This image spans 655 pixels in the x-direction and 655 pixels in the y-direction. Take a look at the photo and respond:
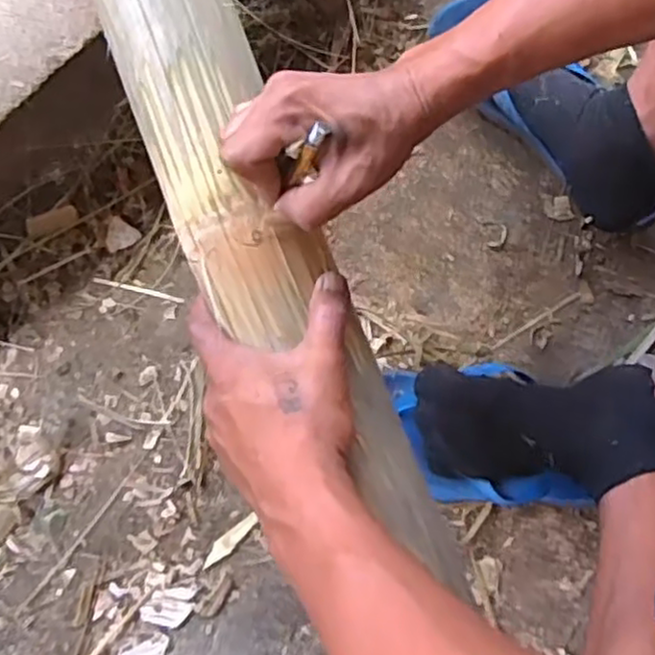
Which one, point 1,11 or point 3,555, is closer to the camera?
point 1,11

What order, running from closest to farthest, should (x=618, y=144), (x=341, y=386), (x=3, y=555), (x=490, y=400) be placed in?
(x=341, y=386), (x=618, y=144), (x=490, y=400), (x=3, y=555)

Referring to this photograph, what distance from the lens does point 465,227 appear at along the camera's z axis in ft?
2.076

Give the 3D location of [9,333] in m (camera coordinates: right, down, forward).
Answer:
(-0.289, -0.006, 0.688)

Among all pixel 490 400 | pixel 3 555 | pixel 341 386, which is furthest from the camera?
pixel 3 555

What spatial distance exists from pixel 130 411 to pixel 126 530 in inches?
4.03

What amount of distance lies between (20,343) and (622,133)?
562 millimetres

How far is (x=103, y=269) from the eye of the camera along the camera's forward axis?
26.64 inches

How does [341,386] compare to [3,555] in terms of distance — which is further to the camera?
[3,555]

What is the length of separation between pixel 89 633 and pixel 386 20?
60.7 cm

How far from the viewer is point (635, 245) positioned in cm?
63.4

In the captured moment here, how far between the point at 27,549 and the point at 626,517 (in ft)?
1.677

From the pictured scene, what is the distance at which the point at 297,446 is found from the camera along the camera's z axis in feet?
1.279

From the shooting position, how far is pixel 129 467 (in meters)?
0.689

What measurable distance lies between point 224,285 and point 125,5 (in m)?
0.185

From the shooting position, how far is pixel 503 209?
62.7 cm

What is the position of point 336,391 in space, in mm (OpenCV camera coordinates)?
(7, 30, 404)

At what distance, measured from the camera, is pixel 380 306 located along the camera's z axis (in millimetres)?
652

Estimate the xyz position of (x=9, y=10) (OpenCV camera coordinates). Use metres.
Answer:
(-0.238, -0.242, 0.505)

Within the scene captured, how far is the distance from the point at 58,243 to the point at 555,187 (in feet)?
1.547

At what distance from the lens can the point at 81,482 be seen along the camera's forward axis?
694 mm

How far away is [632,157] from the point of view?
0.502 metres
